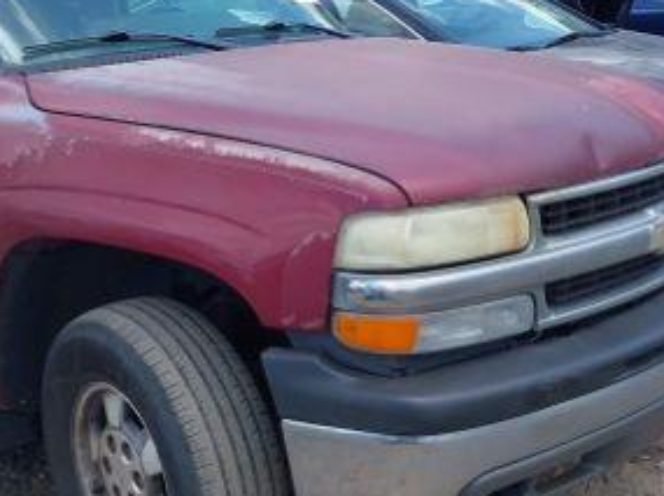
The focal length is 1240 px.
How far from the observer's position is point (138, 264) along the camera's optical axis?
3141mm

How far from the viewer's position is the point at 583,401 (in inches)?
108

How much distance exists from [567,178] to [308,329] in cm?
67

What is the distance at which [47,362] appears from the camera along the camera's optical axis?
307cm

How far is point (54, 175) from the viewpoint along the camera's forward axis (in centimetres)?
293

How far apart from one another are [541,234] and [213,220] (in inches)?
27.9

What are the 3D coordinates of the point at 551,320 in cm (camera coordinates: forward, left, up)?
(278, -47, -16)

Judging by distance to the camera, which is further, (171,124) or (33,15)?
(33,15)

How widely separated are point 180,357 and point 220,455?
237mm

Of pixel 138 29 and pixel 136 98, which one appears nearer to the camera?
pixel 136 98

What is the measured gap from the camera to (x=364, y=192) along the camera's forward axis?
2.53 metres

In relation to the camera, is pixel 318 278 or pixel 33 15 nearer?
pixel 318 278

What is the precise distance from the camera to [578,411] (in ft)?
8.99

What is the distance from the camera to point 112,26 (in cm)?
343

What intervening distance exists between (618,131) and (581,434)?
723 millimetres

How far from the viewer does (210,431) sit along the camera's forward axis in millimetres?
2720

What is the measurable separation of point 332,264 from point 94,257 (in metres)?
0.88

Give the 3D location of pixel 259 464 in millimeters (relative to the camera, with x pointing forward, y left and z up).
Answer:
(2767, 162, -482)

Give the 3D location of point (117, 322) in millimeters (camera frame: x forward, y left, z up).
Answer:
(2874, 502, -176)

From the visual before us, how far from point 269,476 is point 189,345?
34 centimetres

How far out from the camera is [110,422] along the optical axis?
3.02 metres
